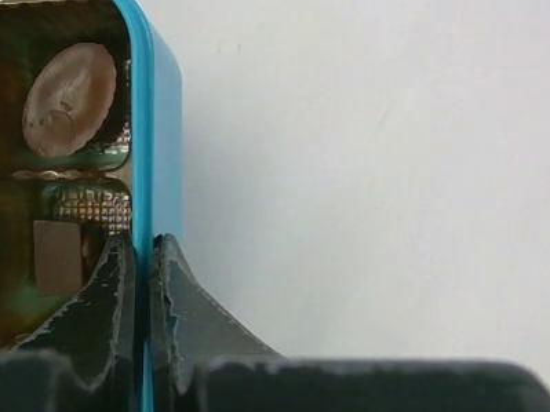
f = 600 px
The image puts pixel 210,170 at a depth of 11.4 inches.
In camera coordinates, pixel 513,185 has a depth of 14.5 inches.
Along the optical axis, pixel 516,349 is offset behind pixel 98,43 by 7.8 inches.
The estimated depth of pixel 374,132 from the camera is 13.1 inches.
